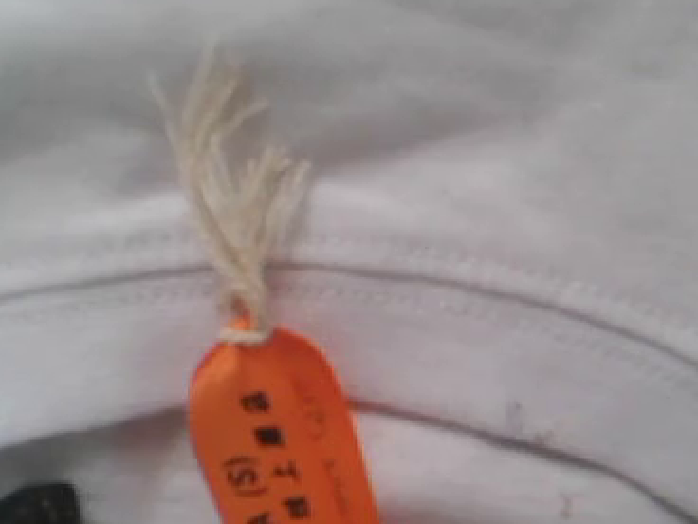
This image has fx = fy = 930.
please estimate depth for the point at (4, 188)
Give it in millimeters. Format: JSON
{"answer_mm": 111}
How long would a straight line from the orange neck tag @ (298, 490) to the ribbed collar @ (592, 359) be? Give it in millimeters. Format: JSON
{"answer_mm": 39}
Estimate the true distance between the point at (4, 188) and the point at (530, 21). Give it in millimeters. Format: JSON
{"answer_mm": 62}
At what distance from the camera does the orange neck tag @ (298, 490) appear? Give it in millimeters. Format: JSON
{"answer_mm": 109}
Does the gap between the lens and the point at (530, 21) exceed 200 mm? Format: JSON
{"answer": false}
